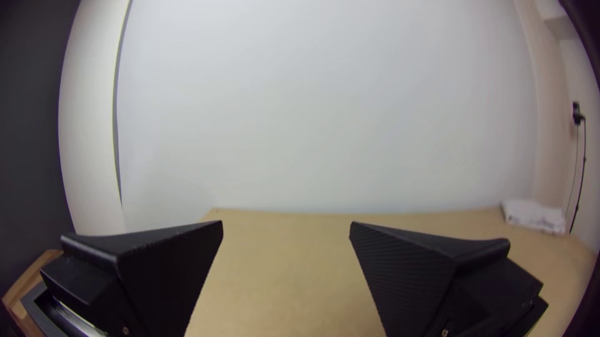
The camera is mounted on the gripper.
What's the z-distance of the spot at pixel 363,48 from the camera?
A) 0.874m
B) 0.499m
B)
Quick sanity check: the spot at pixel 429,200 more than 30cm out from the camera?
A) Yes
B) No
A)
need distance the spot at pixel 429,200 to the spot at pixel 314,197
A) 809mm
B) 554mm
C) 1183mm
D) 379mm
D)
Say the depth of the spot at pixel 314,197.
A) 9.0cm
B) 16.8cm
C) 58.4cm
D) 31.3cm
C)
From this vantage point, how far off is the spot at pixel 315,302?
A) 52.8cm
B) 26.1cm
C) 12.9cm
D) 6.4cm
B)
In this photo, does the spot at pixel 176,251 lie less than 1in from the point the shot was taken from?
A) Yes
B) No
B)
